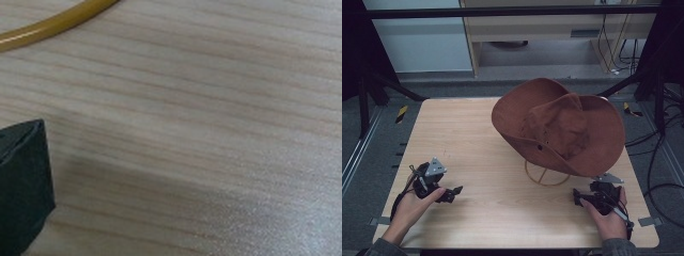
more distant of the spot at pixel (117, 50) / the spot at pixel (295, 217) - the spot at pixel (117, 50)
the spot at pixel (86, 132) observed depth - 10.4 centimeters
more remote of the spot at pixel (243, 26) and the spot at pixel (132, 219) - the spot at pixel (243, 26)
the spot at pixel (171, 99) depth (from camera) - 10.7 centimeters
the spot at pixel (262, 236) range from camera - 8.9 centimeters
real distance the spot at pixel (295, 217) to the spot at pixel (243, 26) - 6.2 centimeters
